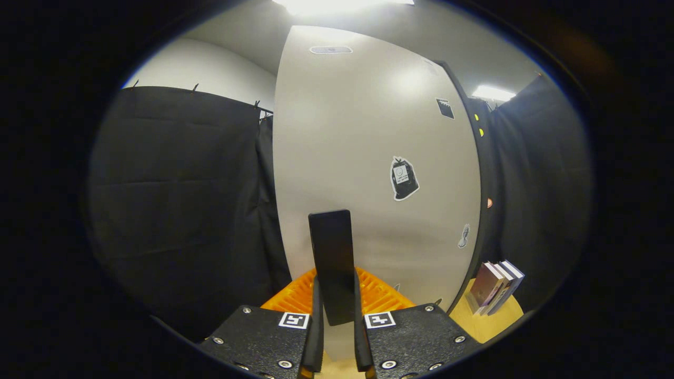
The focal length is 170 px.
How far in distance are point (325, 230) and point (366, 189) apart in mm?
54

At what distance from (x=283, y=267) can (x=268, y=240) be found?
0.709 ft

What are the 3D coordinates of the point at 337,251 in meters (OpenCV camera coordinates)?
(-0.003, 0.046, 0.119)

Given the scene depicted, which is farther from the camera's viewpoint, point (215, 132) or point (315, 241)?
point (215, 132)

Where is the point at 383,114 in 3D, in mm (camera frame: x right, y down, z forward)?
(40, -90, 144)

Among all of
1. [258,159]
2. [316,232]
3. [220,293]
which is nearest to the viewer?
[316,232]

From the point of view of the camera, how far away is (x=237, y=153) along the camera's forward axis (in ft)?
3.254

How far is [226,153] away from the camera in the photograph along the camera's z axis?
0.911m

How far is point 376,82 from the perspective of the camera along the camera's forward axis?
0.142 m

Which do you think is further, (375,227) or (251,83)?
(251,83)

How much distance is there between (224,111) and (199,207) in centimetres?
79.3

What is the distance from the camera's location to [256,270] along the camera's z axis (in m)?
0.916

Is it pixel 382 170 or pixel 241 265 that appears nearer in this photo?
pixel 382 170

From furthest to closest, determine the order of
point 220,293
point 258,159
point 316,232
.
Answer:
1. point 258,159
2. point 220,293
3. point 316,232

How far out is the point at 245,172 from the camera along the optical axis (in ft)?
3.384

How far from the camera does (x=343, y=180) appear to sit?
0.142 m

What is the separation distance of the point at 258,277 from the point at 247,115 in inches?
53.93

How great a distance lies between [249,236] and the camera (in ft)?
3.120

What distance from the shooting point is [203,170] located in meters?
0.757

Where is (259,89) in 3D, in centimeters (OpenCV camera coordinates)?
(-95.4, -143.2, 145.7)

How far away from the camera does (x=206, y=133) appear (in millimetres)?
761

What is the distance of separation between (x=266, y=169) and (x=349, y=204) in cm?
108.3

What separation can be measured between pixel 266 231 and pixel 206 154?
2.241ft
